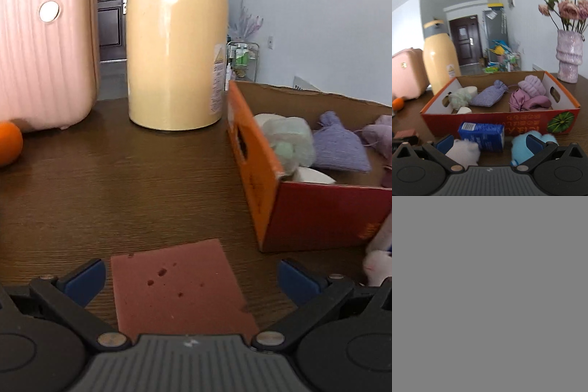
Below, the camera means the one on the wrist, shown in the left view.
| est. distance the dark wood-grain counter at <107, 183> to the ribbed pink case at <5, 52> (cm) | 23.0 |
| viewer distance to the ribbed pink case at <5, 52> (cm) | 24.8 |
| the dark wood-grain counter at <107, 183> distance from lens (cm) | 26.6 |
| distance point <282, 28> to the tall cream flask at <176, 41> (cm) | 151.1 |
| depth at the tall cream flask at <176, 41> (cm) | 28.9 |
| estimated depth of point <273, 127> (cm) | 26.5 |
